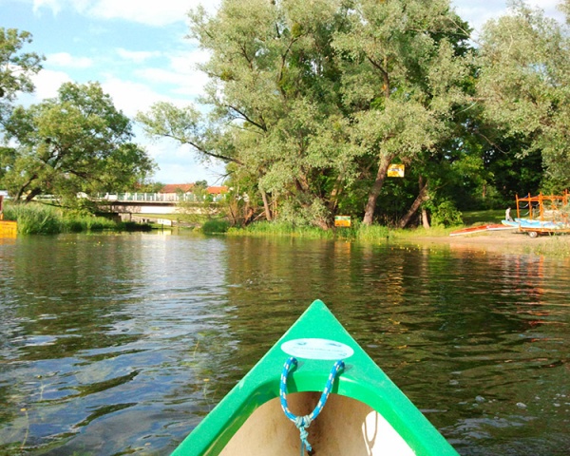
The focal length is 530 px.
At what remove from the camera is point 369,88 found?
957 inches

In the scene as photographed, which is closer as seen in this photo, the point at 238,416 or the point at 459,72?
the point at 238,416

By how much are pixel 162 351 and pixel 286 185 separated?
2090 centimetres

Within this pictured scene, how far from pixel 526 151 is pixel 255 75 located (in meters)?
12.2

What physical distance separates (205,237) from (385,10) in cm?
1451

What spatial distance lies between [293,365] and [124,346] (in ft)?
10.4

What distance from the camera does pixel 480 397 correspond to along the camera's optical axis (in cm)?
393

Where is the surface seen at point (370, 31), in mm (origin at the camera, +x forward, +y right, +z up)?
(22500, 3598, 8301)

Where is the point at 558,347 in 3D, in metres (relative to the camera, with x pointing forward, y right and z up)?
(5.38, 2.76, -1.21)

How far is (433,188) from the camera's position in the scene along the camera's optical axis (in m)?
27.1

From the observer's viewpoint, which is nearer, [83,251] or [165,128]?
[83,251]

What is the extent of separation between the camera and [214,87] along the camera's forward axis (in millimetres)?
25734

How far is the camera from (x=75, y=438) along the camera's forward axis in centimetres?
322

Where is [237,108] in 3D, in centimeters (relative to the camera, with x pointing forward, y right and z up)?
(2572, -227, 577)

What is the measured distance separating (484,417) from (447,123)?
21.2 m

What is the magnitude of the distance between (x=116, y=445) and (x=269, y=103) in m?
22.2

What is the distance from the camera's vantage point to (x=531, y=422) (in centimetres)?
351

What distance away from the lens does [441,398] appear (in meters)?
3.88

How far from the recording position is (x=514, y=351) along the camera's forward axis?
5.23 m

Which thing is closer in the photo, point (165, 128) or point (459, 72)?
point (459, 72)

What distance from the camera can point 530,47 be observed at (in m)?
16.0

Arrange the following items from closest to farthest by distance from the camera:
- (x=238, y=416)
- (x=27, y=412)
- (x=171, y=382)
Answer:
(x=238, y=416)
(x=27, y=412)
(x=171, y=382)

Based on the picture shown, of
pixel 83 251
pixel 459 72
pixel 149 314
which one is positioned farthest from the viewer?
pixel 459 72
